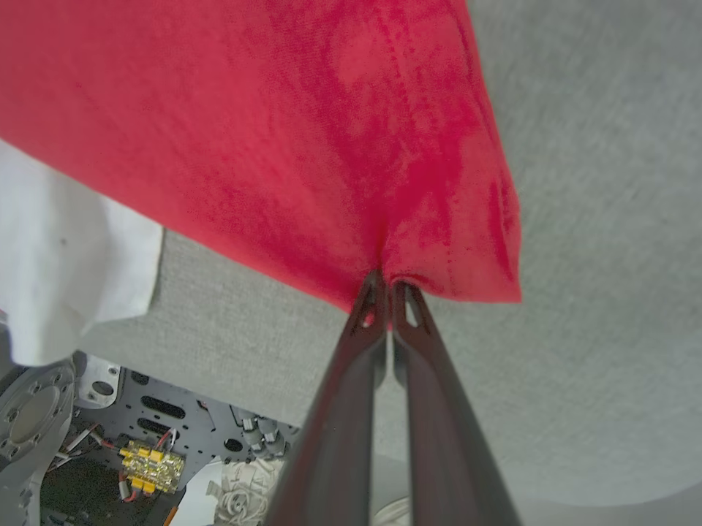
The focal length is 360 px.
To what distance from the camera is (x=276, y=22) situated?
0.10m

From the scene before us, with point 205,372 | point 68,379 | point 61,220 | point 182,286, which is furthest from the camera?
point 68,379

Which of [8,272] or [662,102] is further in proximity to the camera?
[8,272]

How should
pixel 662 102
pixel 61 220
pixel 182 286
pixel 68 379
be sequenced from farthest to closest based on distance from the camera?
pixel 68 379 → pixel 182 286 → pixel 61 220 → pixel 662 102

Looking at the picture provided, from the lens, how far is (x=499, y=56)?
9.5 cm

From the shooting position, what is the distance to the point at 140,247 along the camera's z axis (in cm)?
13.8

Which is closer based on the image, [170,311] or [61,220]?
[61,220]

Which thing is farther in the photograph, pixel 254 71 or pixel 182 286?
pixel 182 286

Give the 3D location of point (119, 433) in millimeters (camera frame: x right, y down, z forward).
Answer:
(-340, 252, 548)

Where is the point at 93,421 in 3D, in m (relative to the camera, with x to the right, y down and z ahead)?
(-0.375, 0.232, 0.545)

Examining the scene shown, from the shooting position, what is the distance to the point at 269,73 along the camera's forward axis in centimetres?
10.3

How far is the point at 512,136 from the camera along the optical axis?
104 mm

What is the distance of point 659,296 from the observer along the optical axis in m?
0.12

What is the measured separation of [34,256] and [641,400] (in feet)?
0.80

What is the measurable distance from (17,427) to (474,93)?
1.677ft

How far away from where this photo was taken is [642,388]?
0.14 metres

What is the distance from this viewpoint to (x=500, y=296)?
0.13m

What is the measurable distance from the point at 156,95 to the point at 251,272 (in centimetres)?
6.4

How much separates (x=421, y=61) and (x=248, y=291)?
10.0 cm

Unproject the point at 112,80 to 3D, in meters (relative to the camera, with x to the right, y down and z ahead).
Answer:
(-0.071, -0.054, 0.109)

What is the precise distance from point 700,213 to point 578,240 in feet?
0.14

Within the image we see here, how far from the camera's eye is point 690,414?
0.15 m

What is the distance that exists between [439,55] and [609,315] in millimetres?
114
